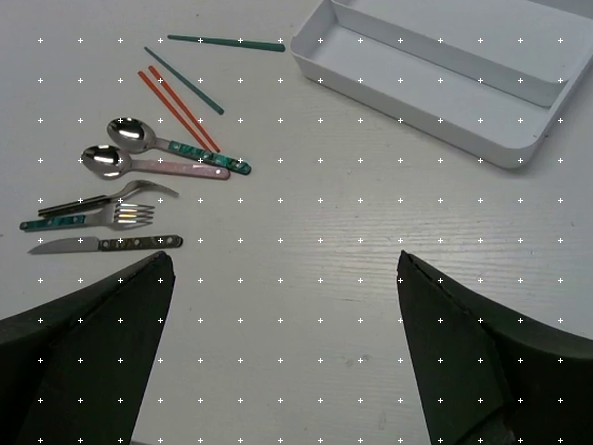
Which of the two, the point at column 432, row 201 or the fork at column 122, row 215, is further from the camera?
The fork at column 122, row 215
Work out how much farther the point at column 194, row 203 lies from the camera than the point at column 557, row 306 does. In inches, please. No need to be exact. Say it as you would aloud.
Six inches
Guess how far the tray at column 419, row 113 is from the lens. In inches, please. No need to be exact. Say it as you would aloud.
Fifteen inches
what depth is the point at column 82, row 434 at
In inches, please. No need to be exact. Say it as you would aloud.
Four inches
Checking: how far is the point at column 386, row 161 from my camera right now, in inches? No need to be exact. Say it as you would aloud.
Sixteen inches
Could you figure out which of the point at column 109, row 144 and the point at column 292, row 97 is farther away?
The point at column 109, row 144
